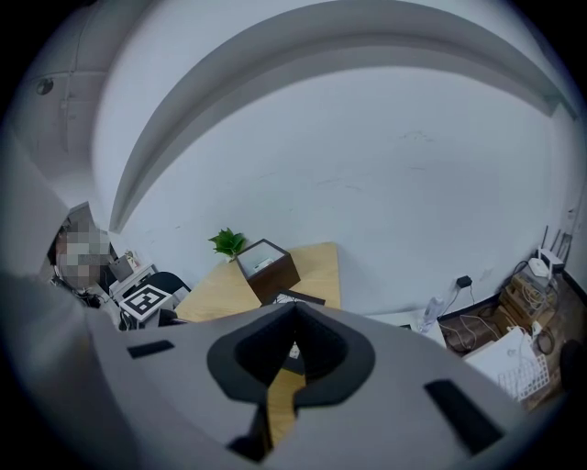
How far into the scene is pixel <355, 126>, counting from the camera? 34.6 cm
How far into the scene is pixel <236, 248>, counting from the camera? 63.1 cm
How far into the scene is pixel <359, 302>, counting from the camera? 63.7 cm
